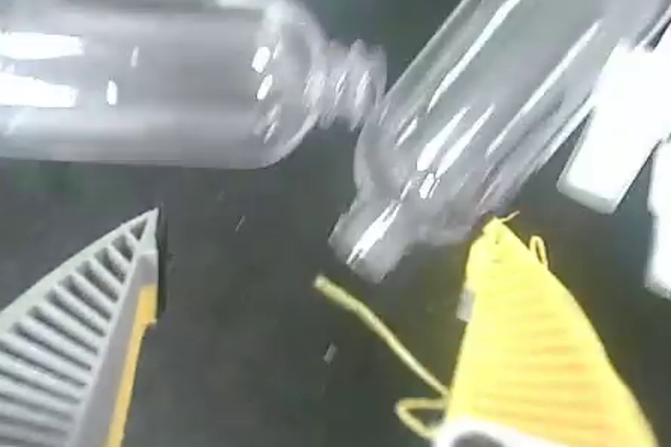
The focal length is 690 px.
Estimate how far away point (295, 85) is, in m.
0.165
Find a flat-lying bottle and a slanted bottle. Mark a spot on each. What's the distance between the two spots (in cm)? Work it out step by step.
Flat-lying bottle: pixel (117, 68), depth ≈ 17.1 cm
Slanted bottle: pixel (525, 68), depth ≈ 18.8 cm
Difference in the image plane ≈ 10.9 cm
Depth difference = 18.8 - 17.1 = 1.7 cm
Total distance = √(difference in the image plane² + depth difference²) = √(10.9² + 1.7²) = 11.0 cm
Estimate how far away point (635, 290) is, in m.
0.210
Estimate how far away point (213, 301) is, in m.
0.207
